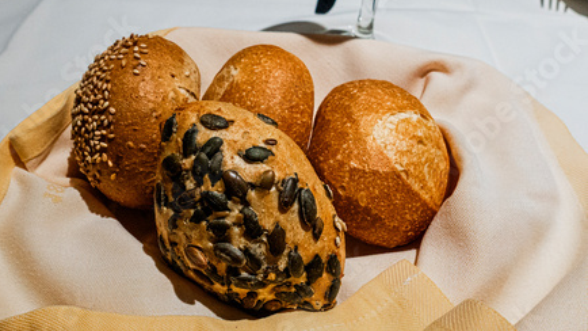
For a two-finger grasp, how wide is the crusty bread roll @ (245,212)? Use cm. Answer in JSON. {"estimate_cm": 7.1}
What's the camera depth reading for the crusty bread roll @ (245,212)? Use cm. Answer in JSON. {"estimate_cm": 23.9}
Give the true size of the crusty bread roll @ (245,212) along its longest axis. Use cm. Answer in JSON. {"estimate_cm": 10.3}
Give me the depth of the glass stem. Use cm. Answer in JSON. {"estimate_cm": 40.5}
